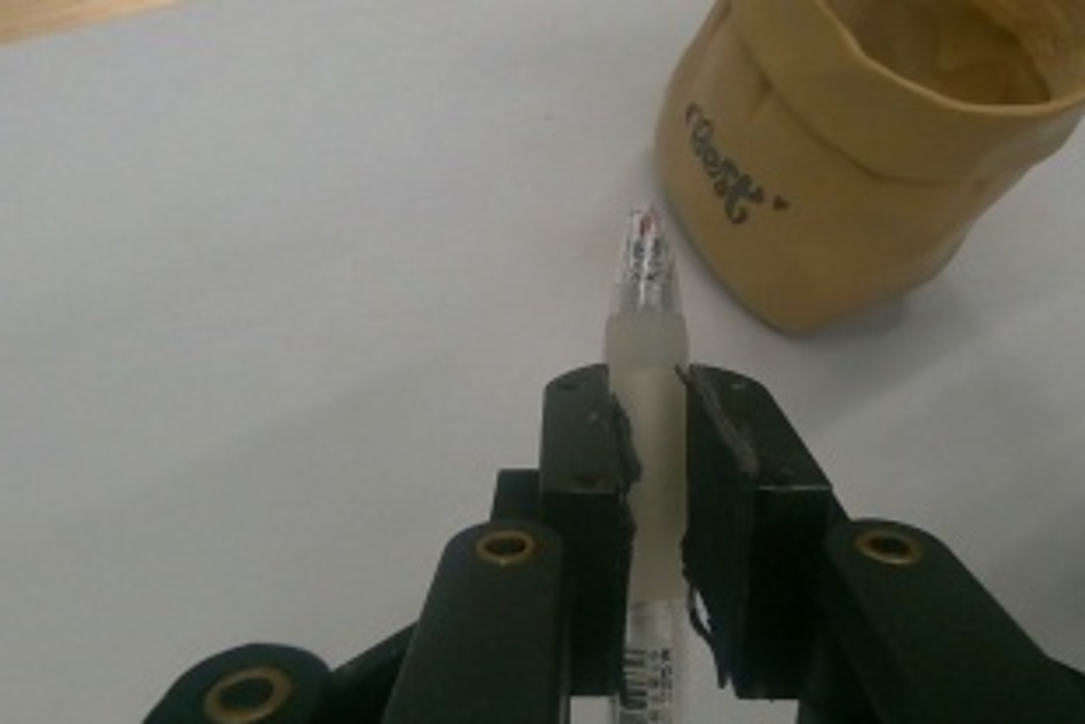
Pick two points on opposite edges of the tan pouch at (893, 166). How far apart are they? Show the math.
True size ≈ 8.9 cm
Opposite edges: (656, 166), (1034, 166)
Apparent size = 1034 − 656 = 378 px
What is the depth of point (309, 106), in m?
0.212
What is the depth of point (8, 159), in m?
0.189
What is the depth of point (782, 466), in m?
0.081
